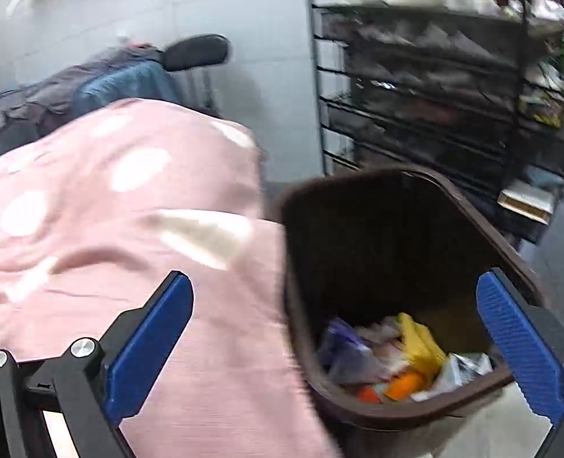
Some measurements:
What distance is the spot at pixel (63, 3) from the camera at? Tell me briefly.
It's about 135.7 centimeters away.
At which pixel can you see the brown trash bin, and how far away, in centimetres?
(386, 218), 45.5 centimeters
